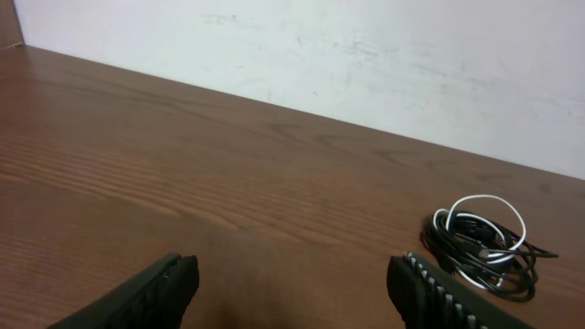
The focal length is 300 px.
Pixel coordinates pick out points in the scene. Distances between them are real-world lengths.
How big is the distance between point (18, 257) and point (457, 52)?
0.662m

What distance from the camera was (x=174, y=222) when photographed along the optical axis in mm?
305

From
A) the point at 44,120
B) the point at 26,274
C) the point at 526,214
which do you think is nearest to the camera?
the point at 26,274

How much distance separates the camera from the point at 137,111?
1.542ft

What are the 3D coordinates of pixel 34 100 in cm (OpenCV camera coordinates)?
(-38.4, -9.4, 43.2)

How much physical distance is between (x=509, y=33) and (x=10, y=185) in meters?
0.742

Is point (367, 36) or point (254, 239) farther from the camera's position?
point (367, 36)

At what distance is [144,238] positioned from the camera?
11.05 inches

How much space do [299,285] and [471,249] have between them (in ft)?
0.672

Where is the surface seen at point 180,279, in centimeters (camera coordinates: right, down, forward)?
(-3.6, 3.5, 9.2)

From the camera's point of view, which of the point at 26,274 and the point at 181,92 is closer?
the point at 26,274

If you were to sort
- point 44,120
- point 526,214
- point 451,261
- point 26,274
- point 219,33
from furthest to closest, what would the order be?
point 219,33, point 526,214, point 44,120, point 451,261, point 26,274

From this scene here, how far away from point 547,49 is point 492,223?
37.4 centimetres

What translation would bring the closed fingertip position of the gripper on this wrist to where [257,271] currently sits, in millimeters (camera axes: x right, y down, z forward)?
(-35, 67, 183)

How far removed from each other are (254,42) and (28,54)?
1.400 ft

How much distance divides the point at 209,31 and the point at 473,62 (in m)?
0.490

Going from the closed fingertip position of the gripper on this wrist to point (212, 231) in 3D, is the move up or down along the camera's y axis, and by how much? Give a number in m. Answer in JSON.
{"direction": "down", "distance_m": 0.035}

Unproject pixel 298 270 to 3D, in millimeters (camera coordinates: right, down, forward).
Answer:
(3, 103, 291)

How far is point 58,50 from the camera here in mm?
586

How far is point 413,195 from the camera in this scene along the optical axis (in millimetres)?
449

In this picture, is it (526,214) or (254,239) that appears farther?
(526,214)

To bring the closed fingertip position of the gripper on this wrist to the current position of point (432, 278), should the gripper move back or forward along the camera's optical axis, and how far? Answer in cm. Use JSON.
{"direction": "back", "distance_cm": 1.7}

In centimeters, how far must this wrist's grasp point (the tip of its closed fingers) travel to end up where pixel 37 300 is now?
23.5

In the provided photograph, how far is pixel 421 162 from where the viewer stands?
546mm

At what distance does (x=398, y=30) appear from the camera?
52.4cm

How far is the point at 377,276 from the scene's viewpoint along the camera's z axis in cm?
30.7

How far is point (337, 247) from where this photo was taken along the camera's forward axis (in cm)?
32.8
